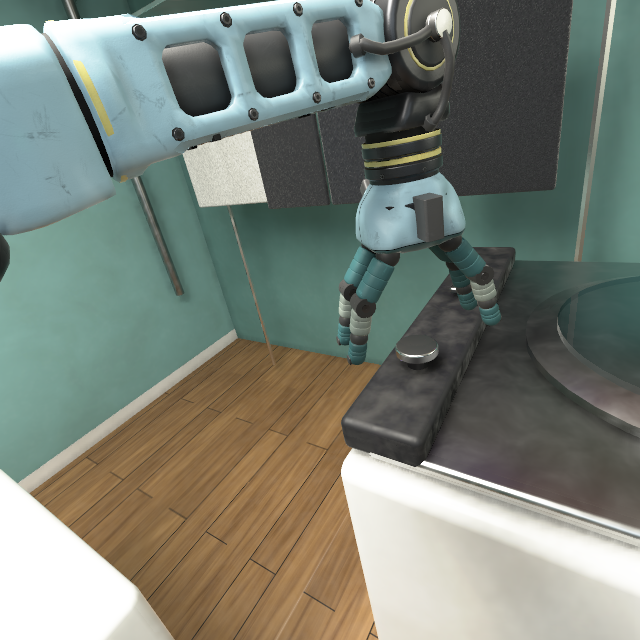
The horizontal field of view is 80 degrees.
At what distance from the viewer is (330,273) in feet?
7.645

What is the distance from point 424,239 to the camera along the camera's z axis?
278mm

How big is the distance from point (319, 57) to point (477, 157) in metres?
1.104

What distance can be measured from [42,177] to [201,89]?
8.5 centimetres

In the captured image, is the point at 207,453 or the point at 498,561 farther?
the point at 207,453

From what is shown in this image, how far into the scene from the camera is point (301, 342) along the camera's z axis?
2780 mm

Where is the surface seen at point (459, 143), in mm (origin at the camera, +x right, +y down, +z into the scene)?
(425, -538, 1157)

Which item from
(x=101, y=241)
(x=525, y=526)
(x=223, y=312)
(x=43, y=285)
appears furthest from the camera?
(x=223, y=312)

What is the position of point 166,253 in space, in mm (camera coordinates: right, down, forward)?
(-987, -428, 2443)

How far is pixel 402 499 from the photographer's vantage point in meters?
0.524

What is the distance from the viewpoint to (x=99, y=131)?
0.163m

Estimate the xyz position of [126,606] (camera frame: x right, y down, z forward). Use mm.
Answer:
(-300, 444, 589)

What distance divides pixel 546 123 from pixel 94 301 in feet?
7.511

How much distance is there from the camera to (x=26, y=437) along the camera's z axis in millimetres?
1991

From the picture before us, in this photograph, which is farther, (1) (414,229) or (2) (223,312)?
(2) (223,312)

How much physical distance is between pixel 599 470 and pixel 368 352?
2.012 meters

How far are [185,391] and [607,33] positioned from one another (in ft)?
8.681

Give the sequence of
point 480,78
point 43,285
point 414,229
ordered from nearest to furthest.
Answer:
point 414,229 < point 480,78 < point 43,285

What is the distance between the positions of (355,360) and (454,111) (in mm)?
1090

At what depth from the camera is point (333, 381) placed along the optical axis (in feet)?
7.890

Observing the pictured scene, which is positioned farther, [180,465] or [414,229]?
[180,465]

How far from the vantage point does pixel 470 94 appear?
3.555ft

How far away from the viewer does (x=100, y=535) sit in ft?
5.609
